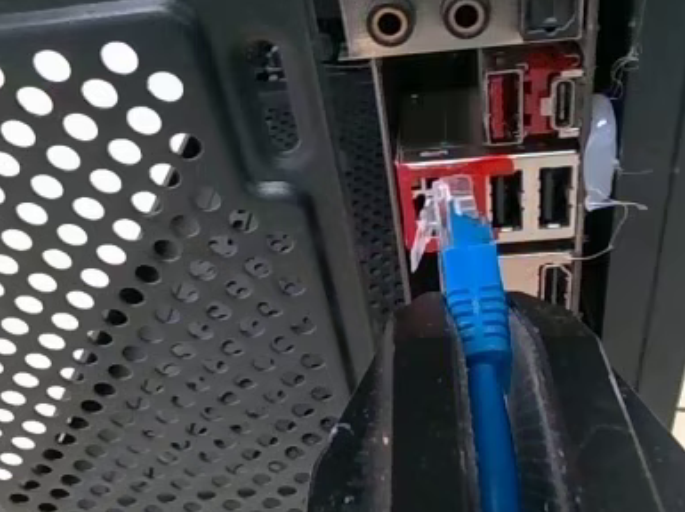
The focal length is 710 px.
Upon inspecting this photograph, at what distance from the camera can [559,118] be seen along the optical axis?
0.383 feet

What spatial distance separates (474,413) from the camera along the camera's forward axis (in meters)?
0.08

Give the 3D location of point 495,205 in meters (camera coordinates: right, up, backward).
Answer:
(0.029, 0.009, -0.130)

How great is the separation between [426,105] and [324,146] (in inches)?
0.83

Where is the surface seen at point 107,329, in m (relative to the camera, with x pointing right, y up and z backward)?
(-0.048, -0.015, -0.148)

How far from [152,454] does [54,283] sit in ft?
0.19

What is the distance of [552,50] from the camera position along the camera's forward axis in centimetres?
11.2

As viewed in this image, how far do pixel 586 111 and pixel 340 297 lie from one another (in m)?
0.06

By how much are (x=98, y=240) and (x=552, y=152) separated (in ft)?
0.28

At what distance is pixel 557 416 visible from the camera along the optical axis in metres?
0.07

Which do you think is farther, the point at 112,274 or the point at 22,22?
the point at 112,274

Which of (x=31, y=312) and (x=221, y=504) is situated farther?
(x=221, y=504)

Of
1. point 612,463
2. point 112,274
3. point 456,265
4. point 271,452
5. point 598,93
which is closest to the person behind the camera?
point 612,463

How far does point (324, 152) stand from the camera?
0.12 meters

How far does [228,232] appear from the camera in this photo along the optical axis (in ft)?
0.43

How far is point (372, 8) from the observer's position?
0.10 metres

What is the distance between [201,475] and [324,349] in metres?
0.06

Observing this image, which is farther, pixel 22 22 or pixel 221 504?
pixel 221 504

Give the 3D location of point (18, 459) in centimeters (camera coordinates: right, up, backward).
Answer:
(-7.8, -4.9, -17.7)

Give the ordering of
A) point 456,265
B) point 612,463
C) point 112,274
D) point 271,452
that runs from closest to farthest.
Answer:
point 612,463, point 456,265, point 112,274, point 271,452

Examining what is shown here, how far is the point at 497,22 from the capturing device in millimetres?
107

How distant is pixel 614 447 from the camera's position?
62mm
